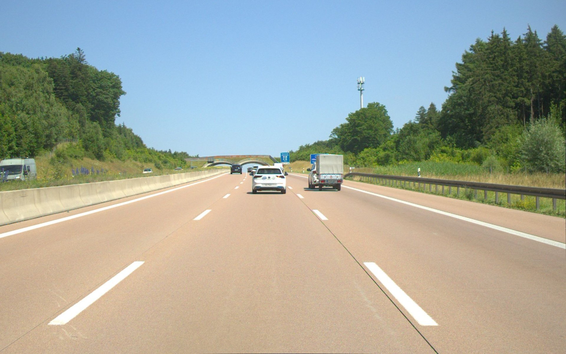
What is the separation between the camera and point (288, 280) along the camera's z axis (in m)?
13.1

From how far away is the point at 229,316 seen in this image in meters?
10.1

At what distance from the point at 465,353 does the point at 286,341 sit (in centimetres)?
154

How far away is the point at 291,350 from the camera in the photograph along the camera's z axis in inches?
327

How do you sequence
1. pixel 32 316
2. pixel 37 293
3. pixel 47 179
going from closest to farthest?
1. pixel 32 316
2. pixel 37 293
3. pixel 47 179

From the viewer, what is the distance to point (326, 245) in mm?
18693

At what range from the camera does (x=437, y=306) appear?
10.8 metres

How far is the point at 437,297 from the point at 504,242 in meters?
8.27

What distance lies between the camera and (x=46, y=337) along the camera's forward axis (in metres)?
8.79

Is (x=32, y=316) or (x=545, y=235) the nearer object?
(x=32, y=316)

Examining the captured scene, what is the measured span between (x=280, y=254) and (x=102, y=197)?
2238cm

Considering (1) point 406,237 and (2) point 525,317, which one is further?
(1) point 406,237

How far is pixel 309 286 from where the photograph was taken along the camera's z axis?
12548 mm

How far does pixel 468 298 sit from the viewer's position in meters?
11.5

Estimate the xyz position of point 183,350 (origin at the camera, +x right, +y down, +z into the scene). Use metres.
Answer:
(-0.81, 1.45, 8.33)

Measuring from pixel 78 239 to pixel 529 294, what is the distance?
10.8 metres

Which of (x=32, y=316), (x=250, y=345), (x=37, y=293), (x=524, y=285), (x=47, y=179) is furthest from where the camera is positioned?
(x=47, y=179)

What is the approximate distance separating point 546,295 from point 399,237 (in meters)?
9.06

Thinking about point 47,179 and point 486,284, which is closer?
point 486,284

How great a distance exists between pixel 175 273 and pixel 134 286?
5.11 ft

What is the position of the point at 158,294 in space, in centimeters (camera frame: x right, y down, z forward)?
(-142, 140, 1170)

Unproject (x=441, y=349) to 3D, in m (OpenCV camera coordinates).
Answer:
(1.32, 1.43, 8.29)

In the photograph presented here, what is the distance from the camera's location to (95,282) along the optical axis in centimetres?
1292
